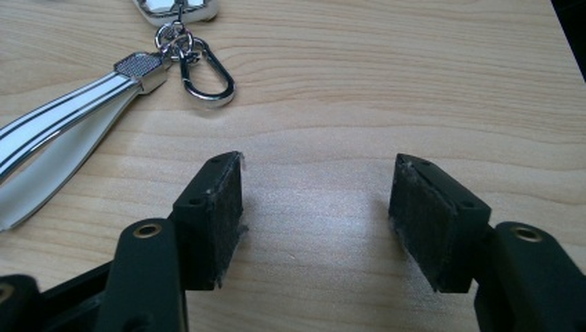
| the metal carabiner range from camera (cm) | 14 |
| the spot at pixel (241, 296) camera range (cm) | 10 |
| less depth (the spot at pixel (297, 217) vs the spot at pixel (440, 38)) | spot at pixel (297, 217) |
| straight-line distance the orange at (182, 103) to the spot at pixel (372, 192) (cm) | not in the image |
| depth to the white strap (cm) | 11 |
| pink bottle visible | no |
